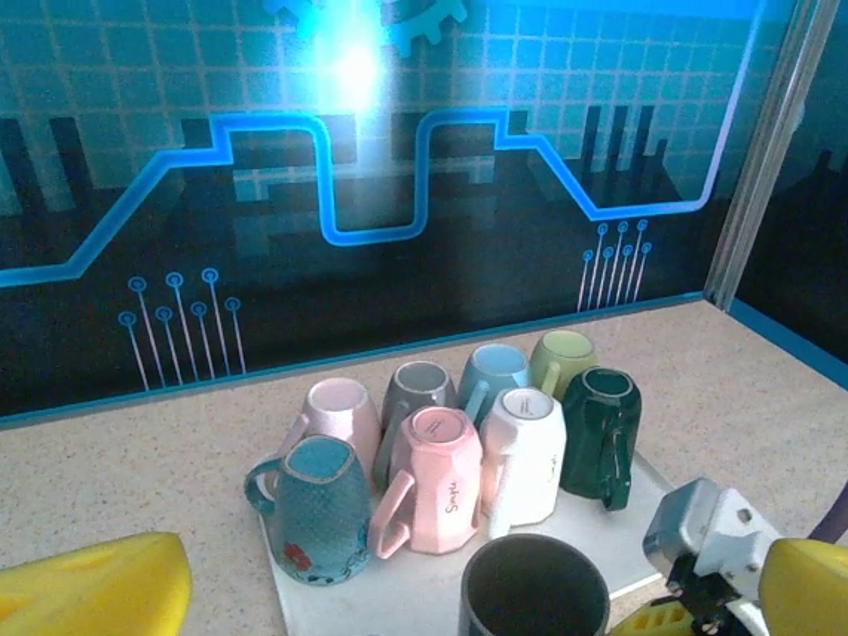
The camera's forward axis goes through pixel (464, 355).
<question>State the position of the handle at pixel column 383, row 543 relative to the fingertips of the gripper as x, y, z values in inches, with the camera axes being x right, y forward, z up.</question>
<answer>[-2.7, 15.4, -4.8]</answer>
